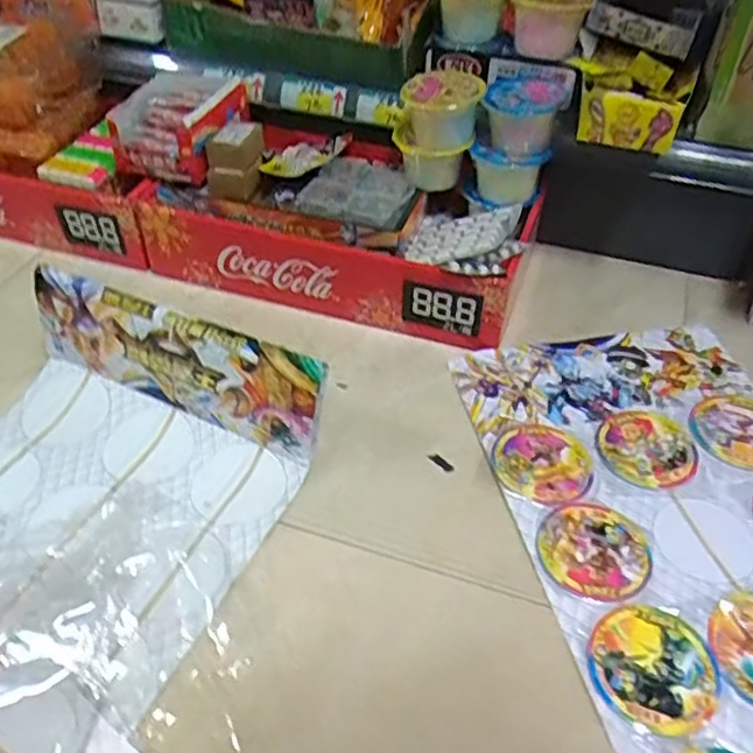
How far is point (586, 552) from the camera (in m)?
0.634
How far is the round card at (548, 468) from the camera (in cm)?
70.7
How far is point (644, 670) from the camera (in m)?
0.562
